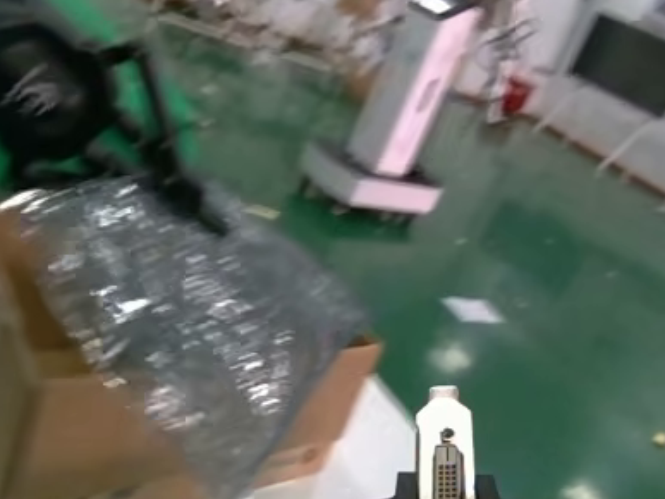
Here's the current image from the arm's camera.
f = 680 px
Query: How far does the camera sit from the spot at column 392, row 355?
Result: 2.52 m
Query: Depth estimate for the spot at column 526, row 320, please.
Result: 3.29 m
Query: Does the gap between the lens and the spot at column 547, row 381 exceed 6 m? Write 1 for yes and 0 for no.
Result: 0
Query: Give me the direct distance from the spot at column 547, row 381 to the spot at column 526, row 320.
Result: 0.54 m
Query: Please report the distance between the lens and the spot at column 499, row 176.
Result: 5.90 m
